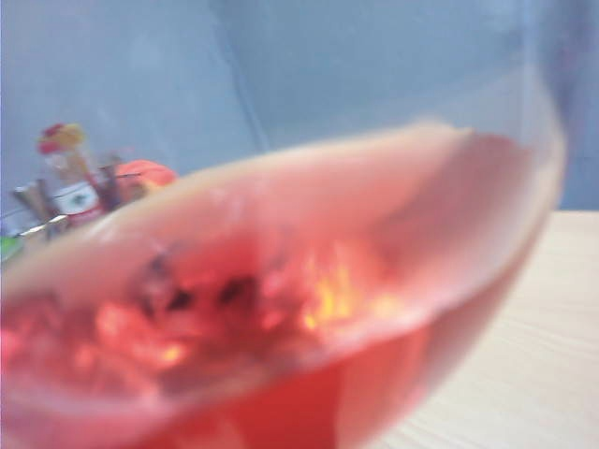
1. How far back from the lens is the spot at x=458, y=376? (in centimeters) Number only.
34.2
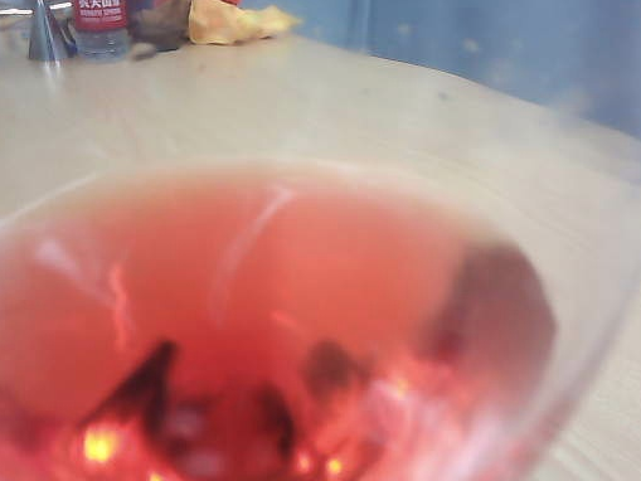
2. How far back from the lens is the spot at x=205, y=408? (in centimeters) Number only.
22.4
